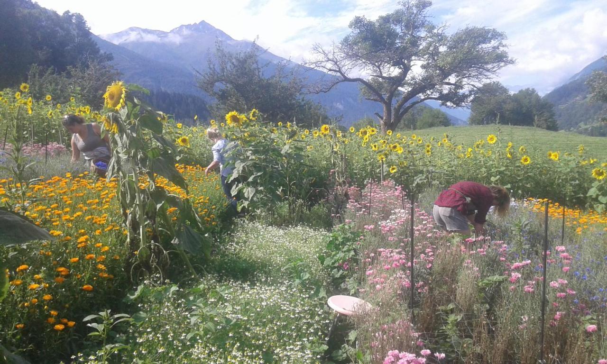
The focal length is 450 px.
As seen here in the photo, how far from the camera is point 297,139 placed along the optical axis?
274 inches

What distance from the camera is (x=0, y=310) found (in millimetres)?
2256

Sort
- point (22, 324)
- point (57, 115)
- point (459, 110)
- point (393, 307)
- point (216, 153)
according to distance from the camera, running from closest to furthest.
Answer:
point (22, 324), point (393, 307), point (216, 153), point (57, 115), point (459, 110)

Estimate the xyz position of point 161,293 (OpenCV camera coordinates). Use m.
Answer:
(-0.88, 0.69, 2.79)

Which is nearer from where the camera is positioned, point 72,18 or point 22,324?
point 22,324

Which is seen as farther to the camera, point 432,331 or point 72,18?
point 72,18

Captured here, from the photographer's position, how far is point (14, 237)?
638 mm

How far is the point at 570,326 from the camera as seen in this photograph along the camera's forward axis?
2387 mm

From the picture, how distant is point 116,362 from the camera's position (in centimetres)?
227

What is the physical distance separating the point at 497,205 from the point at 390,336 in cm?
279

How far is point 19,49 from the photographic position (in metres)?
26.7

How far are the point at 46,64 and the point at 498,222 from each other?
31899 mm

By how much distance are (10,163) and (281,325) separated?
4.70 meters

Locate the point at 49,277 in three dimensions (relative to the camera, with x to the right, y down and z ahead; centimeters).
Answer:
(-140, 53, 248)

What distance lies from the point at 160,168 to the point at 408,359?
6.36 ft

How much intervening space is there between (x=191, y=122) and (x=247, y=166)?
965cm

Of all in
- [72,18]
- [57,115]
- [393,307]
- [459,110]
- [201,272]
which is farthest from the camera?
[72,18]

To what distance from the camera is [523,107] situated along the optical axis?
1919 inches

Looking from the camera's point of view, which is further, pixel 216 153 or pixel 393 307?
pixel 216 153

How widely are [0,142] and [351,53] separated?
2429 cm

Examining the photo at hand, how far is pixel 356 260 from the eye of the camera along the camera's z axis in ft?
12.4

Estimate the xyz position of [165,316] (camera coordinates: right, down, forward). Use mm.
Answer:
(-792, 773, 2584)

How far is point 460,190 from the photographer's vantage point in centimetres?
452
